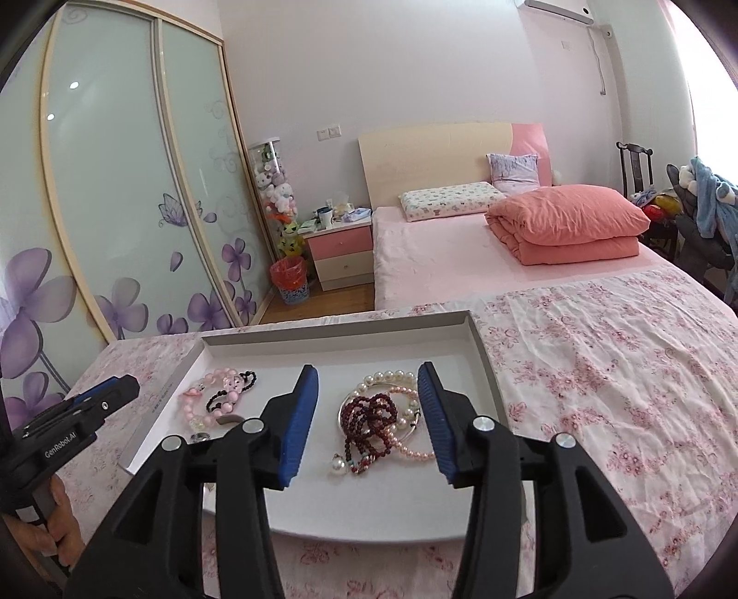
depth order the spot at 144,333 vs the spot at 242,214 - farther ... The spot at 242,214.
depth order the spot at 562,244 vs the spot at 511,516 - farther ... The spot at 562,244.
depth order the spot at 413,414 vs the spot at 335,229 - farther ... The spot at 335,229.
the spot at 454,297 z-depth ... 918 mm.
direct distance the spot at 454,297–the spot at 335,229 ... 1161 mm.
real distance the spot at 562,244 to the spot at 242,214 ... 1962 mm.
